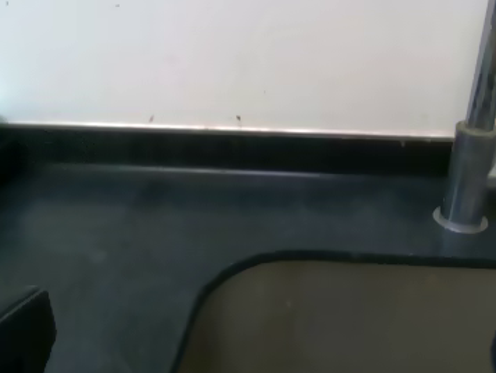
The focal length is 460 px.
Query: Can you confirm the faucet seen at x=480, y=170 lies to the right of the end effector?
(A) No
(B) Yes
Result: B
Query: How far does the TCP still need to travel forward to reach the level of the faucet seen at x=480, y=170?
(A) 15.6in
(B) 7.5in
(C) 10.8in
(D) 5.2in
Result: C
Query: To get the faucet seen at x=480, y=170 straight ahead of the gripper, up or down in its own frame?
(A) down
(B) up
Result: A
